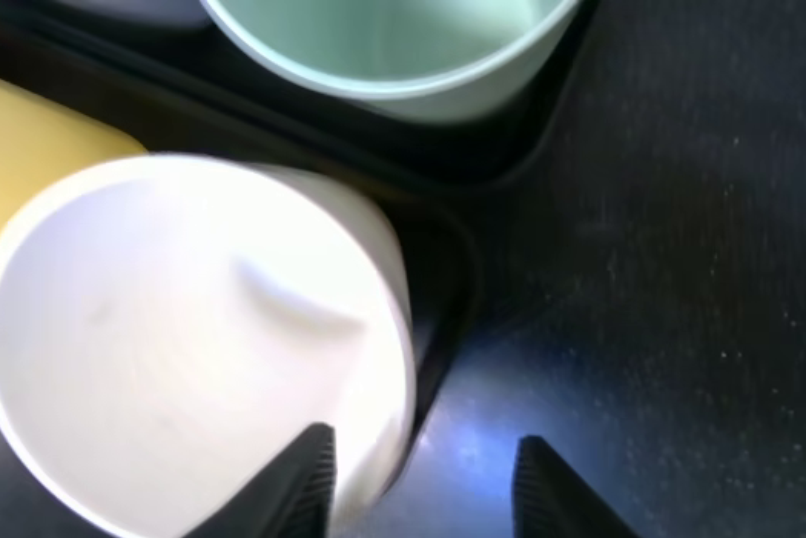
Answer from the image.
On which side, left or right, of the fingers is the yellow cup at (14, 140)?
left
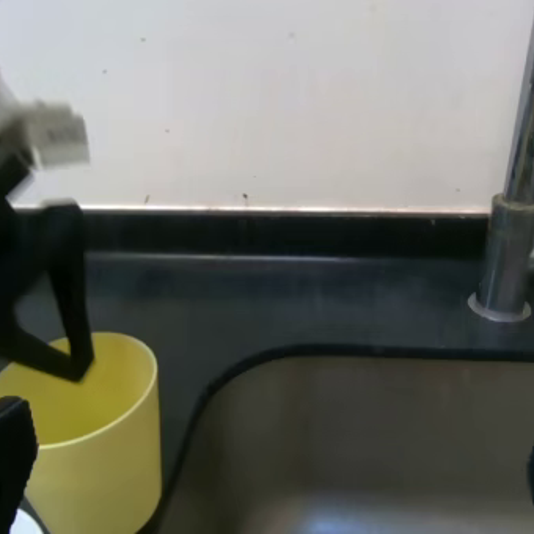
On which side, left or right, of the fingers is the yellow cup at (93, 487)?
left
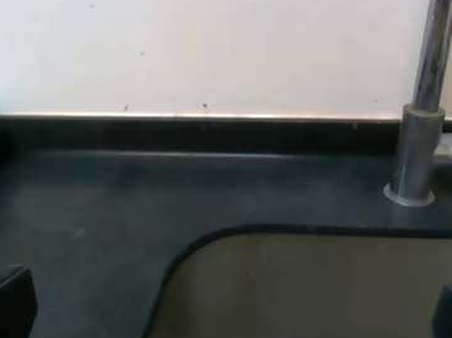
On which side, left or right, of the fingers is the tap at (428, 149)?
right
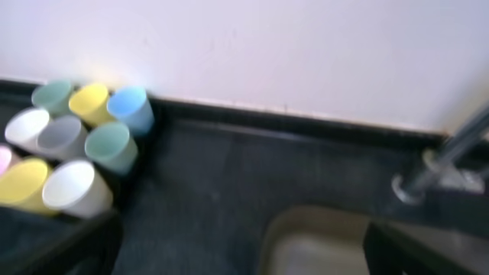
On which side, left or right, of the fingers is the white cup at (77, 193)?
left
